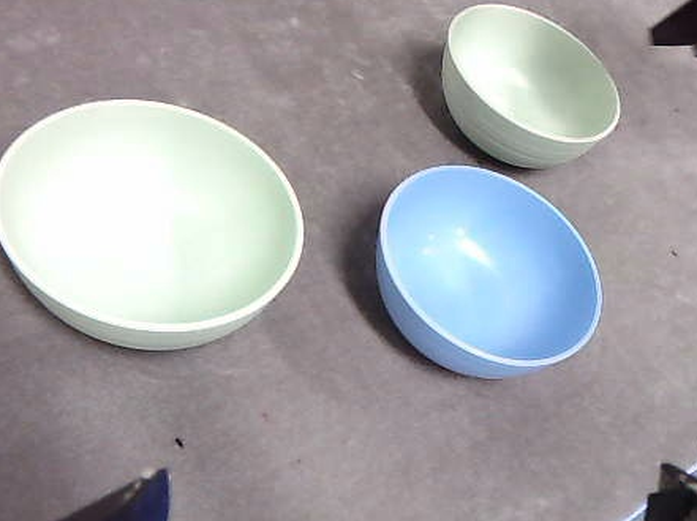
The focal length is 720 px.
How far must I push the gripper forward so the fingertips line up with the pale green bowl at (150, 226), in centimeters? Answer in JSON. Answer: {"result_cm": 27.4}
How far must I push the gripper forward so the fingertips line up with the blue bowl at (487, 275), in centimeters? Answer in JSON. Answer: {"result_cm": 33.1}
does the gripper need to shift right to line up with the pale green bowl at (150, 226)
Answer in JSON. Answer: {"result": false}
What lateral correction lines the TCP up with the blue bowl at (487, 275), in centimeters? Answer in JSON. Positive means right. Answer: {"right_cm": 4.8}
